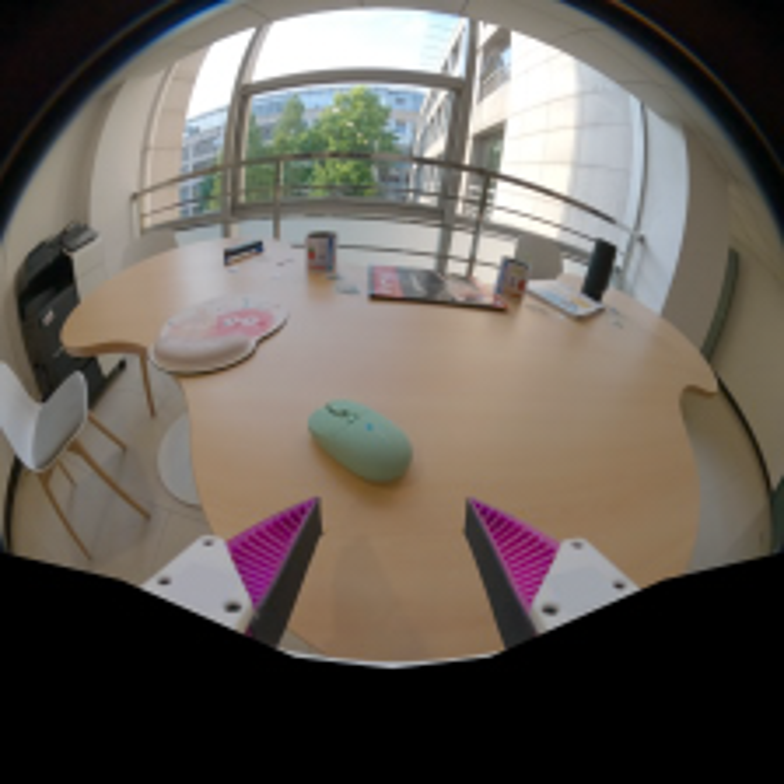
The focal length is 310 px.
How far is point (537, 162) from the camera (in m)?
1.580
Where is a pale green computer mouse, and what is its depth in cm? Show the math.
Location: (358, 435)
Edges: (339, 462), (384, 417)
Size in pixels = √((384 − 339)² + (462 − 417)²) = 64 px
Real size ≈ 5.3 cm
Depth = focal length × real size ÷ size in pixels = 310 × 5.3 ÷ 64 = 25.7 cm
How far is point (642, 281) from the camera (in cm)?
162.5
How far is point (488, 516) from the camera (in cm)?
12.9
